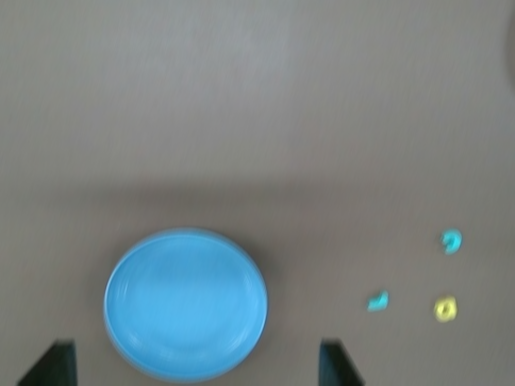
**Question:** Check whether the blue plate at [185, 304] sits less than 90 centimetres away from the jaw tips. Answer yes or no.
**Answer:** yes

